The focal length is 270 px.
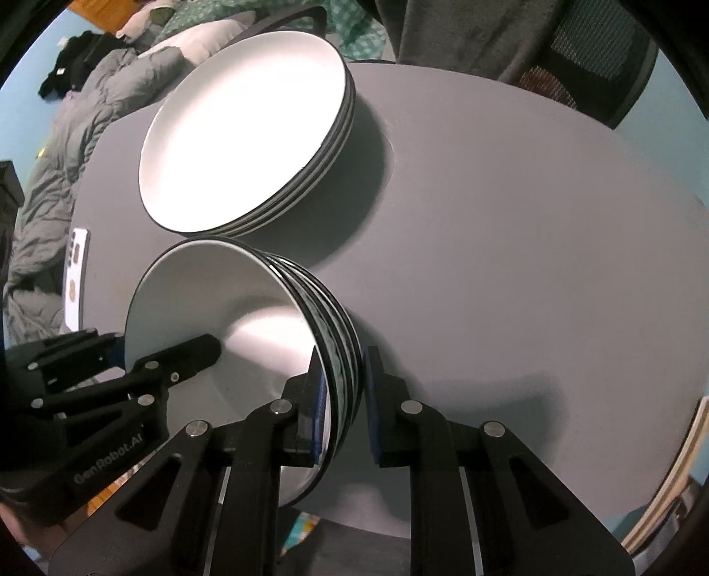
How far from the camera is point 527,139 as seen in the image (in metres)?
0.153

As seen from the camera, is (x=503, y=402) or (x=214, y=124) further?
(x=214, y=124)

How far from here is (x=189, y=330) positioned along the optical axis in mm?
142

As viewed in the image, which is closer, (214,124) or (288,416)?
(288,416)

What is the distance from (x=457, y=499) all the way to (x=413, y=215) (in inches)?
6.44

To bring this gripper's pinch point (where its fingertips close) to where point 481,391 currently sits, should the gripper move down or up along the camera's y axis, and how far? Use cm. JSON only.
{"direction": "down", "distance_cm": 3.5}

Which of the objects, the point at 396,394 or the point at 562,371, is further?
the point at 562,371

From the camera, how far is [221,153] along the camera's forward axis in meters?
0.189

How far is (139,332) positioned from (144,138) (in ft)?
0.976

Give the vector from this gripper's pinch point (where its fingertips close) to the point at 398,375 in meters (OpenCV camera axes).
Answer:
(0.035, 0.022, 0.046)

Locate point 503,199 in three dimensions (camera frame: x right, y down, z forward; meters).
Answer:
(0.110, -0.061, 0.160)

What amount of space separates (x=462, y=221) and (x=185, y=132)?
239 millimetres

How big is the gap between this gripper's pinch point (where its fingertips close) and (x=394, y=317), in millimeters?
59

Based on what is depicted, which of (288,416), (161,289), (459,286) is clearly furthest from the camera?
(459,286)

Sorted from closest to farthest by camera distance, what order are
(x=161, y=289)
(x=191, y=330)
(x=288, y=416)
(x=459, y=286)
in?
(x=288, y=416) → (x=161, y=289) → (x=191, y=330) → (x=459, y=286)

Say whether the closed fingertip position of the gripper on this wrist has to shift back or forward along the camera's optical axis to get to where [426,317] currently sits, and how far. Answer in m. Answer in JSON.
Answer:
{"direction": "forward", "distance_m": 0.042}

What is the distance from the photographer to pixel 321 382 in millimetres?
92

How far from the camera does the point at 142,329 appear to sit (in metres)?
0.118

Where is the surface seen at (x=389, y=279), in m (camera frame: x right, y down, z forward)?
(0.029, -0.005, 0.178)

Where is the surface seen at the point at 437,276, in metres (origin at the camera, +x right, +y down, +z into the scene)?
(0.060, -0.007, 0.171)

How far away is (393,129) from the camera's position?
0.584 ft

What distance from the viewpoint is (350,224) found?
18.4 centimetres

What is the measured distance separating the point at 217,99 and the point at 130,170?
17.7cm

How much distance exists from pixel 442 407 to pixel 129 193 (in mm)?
398

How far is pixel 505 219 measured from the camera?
0.524 ft

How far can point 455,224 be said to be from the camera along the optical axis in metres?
0.168

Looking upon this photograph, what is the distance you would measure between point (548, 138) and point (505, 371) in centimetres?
18.5
